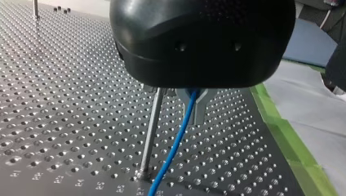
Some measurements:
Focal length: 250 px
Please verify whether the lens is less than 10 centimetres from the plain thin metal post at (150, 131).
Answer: no
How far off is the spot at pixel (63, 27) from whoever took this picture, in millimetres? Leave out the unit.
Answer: 629
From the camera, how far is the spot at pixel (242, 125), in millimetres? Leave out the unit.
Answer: 404
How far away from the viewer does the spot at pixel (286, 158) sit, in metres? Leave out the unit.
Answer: 0.353
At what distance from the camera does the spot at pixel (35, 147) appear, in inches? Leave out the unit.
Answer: 10.6
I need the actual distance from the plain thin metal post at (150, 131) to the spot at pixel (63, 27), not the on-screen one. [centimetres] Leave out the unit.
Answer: 51.9
